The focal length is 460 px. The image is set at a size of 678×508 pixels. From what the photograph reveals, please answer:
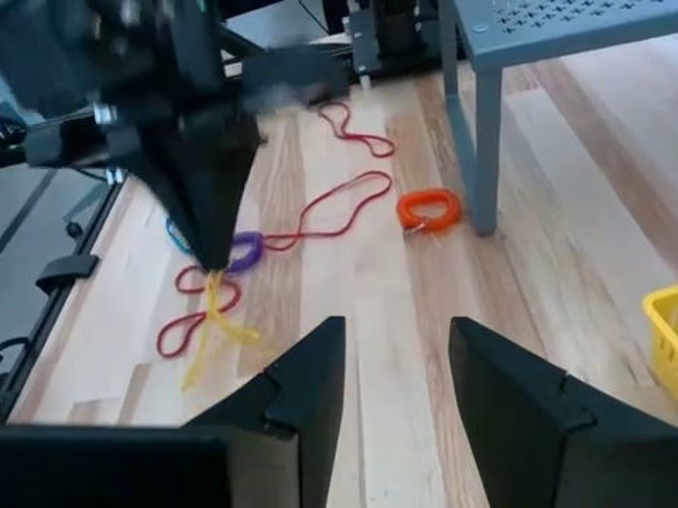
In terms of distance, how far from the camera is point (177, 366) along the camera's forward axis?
35.2 cm

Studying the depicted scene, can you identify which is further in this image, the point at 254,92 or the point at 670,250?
the point at 670,250

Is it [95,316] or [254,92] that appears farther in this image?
[95,316]

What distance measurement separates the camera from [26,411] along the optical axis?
0.36 m

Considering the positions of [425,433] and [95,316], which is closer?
[425,433]

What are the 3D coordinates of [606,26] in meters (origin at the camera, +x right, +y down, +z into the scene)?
(0.145, -0.123, 0.241)

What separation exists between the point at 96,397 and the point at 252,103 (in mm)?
262

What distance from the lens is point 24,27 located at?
177 mm

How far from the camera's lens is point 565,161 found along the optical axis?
401 millimetres

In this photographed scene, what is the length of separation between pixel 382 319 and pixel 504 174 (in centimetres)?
18.4

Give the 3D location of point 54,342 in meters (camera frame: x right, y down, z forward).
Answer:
(-0.246, 0.077, 0.402)

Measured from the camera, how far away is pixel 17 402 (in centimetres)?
36.6

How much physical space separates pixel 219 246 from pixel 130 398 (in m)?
0.17

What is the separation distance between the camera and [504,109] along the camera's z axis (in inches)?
18.77

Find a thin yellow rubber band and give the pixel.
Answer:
(213, 313)

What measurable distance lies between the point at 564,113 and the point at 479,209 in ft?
0.62

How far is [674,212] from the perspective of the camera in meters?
0.34

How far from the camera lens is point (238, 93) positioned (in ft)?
0.72
